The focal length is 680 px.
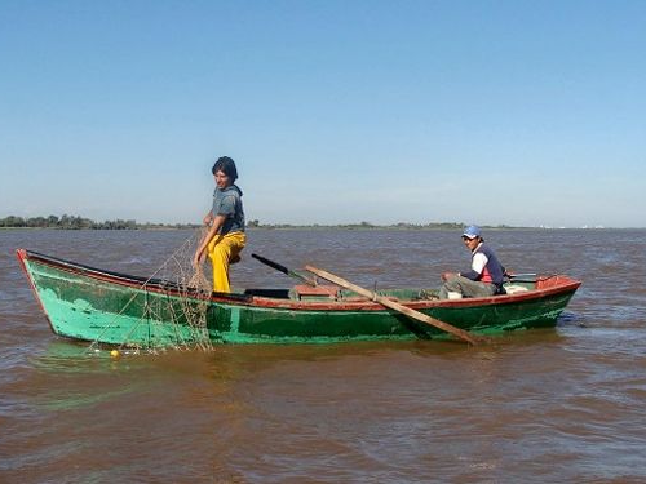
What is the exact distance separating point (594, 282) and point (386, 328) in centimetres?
1157

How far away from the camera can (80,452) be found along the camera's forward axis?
501cm

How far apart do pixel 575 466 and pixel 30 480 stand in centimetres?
371

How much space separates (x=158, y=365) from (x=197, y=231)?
1.99 m

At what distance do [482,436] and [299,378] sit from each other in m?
2.48

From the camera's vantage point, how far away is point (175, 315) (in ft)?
27.2

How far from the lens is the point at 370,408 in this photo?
6.22 meters

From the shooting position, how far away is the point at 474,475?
15.1 feet

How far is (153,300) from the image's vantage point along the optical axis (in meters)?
8.21

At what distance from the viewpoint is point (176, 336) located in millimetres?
8386

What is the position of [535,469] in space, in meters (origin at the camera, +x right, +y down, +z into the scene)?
(1.48, 1.58, 4.73)

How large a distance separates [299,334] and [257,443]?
3630mm

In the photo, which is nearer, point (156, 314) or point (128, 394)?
point (128, 394)

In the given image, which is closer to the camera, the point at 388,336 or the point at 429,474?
the point at 429,474

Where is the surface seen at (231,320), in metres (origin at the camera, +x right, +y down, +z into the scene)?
(-1.14, 0.99, 8.51)

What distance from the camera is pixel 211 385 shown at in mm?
7018

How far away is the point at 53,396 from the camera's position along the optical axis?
6548 millimetres

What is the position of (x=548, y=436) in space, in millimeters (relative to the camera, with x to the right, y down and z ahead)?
(1801, 1559, 5422)

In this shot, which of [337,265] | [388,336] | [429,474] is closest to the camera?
[429,474]

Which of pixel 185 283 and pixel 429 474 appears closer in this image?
pixel 429 474

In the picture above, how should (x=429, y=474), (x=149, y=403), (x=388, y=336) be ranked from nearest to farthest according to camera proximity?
1. (x=429, y=474)
2. (x=149, y=403)
3. (x=388, y=336)

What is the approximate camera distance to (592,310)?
510 inches

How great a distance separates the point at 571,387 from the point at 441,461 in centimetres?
278
